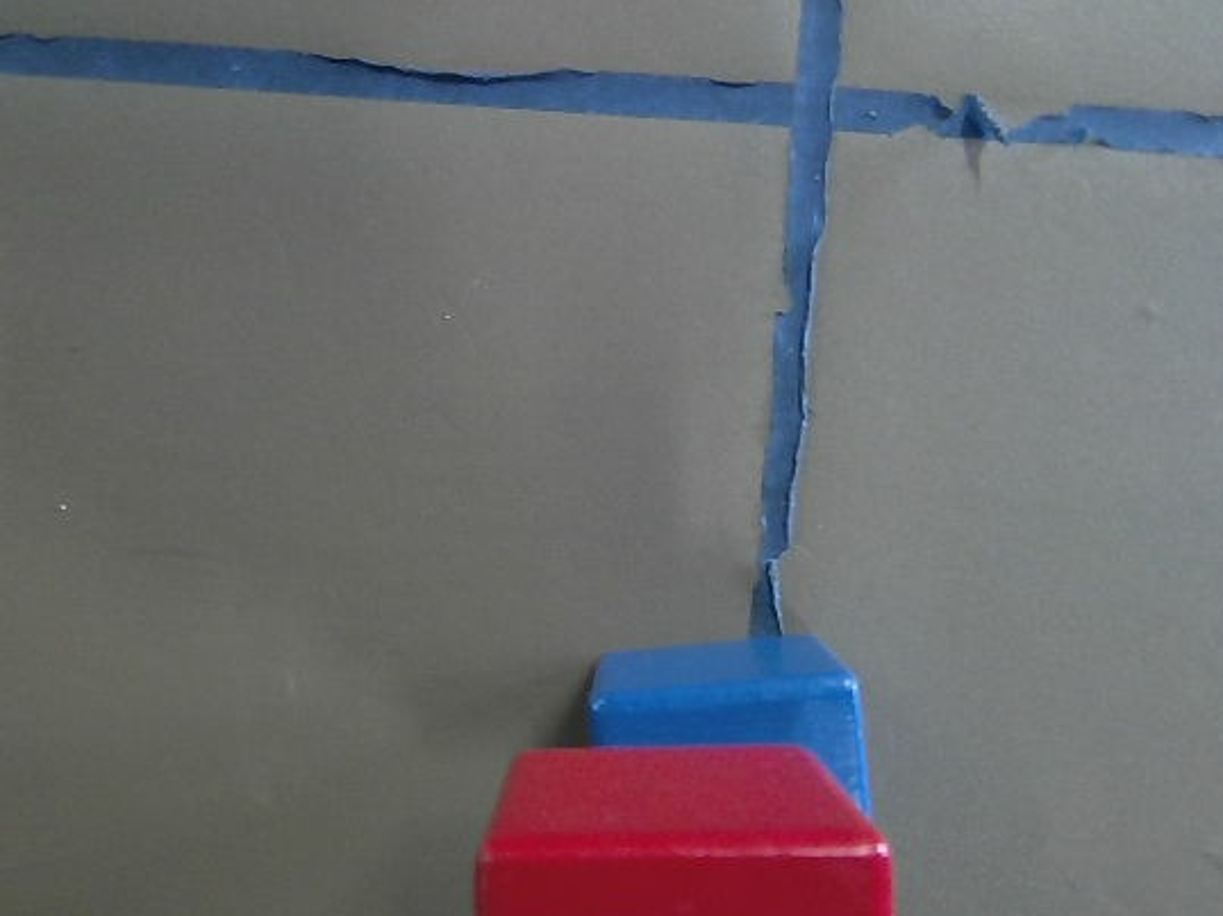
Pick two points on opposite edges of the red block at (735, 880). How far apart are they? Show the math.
Physical size ≈ 5.1 cm
Edges: (478, 880), (889, 880)
Size in the image = 889 - 478 = 411 px
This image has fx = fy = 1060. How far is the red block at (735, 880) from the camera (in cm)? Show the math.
Depth = focal length · physical size / size in the image = 1060 · 5.1 / 411 = 13.2 cm
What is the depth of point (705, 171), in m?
0.24
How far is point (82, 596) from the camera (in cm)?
24.7
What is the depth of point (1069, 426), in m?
0.24
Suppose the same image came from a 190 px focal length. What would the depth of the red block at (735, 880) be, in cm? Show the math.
Depth = focal length · physical size / size in the image = 190 · 5.1 / 411 = 2.4 cm
